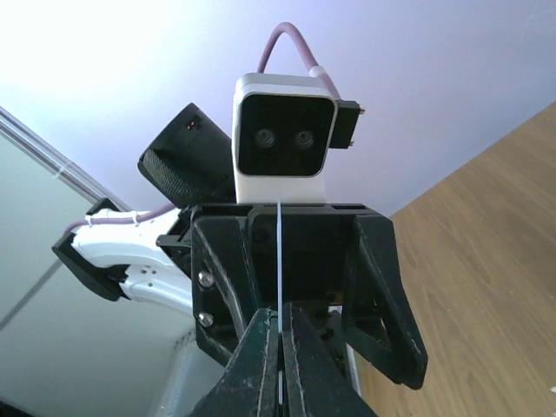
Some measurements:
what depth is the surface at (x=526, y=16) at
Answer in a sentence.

From where the picture was taken, the surface at (x=526, y=16) is about 52.1 centimetres away.

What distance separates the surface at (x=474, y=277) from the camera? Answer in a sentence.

The camera is separated from the surface at (x=474, y=277) by 42.5 centimetres.

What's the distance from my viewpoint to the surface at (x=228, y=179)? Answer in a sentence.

Seen from the camera, the surface at (x=228, y=179) lies at a depth of 23.4 centimetres.

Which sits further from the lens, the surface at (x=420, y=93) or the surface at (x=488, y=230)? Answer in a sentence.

Between the surface at (x=488, y=230) and the surface at (x=420, y=93), the object deeper in the scene is the surface at (x=420, y=93).

